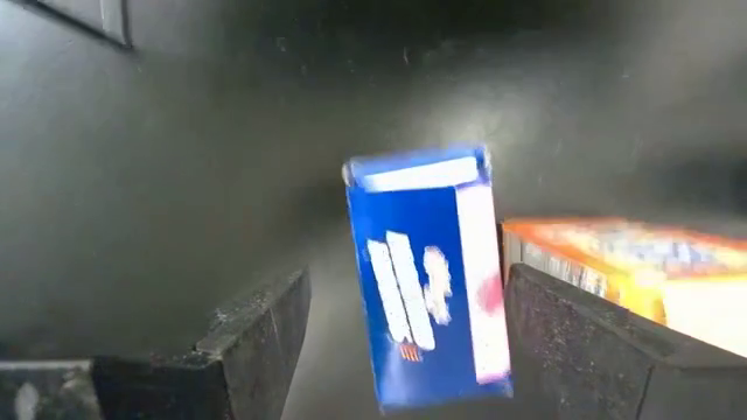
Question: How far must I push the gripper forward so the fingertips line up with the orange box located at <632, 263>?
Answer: 1.2 in.

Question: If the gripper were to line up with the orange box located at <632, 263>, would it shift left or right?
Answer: Right.

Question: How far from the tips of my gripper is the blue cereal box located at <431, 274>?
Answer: 0.6 in.

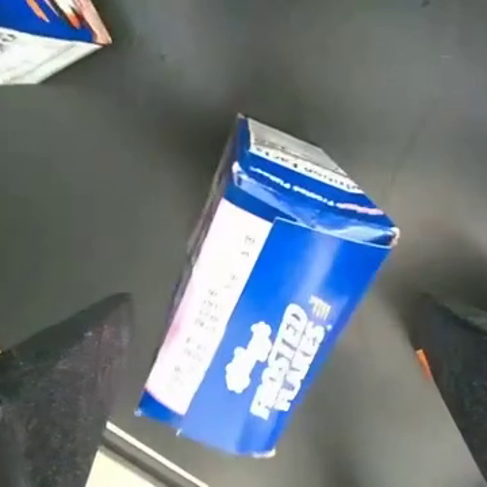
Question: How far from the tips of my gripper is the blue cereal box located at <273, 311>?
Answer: 0.4 in.

